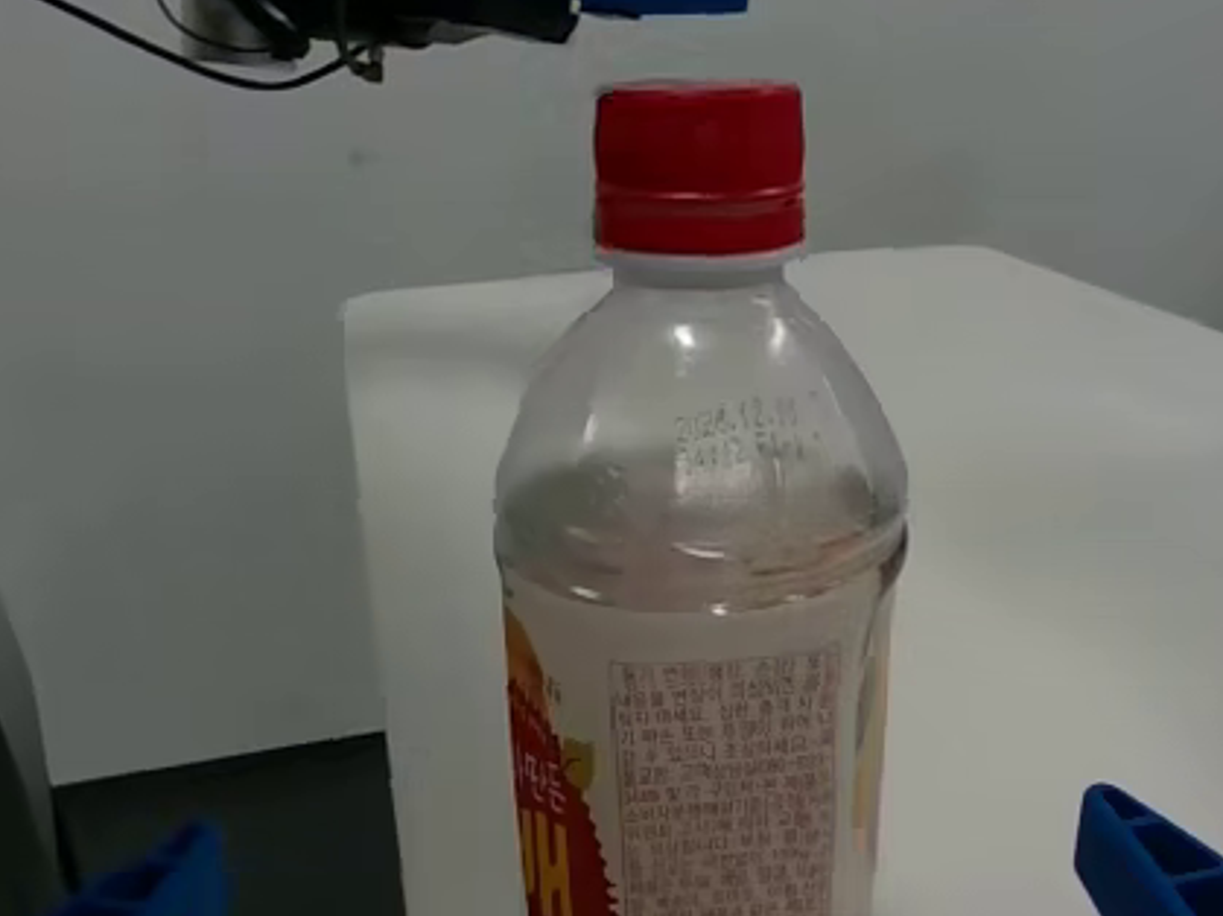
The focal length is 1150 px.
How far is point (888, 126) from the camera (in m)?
1.575
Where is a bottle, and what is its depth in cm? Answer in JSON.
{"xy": [699, 733], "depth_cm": 17.2}
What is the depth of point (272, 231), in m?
1.371
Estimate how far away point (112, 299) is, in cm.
134.8
